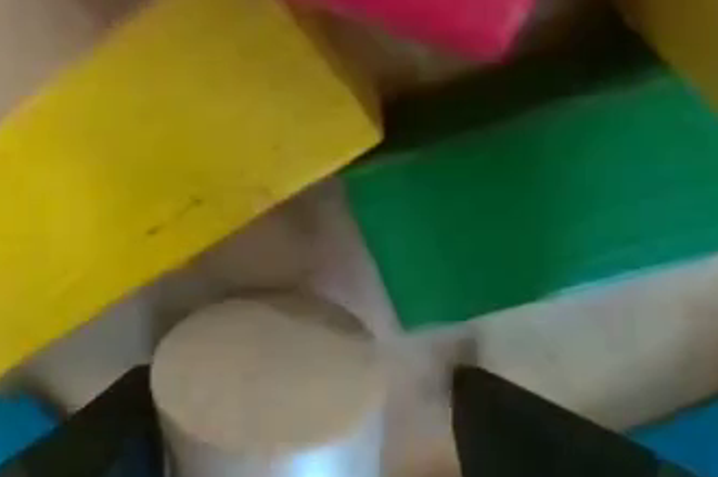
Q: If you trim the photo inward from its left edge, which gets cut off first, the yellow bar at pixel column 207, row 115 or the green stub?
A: the yellow bar
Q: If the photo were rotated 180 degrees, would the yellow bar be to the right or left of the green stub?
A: right
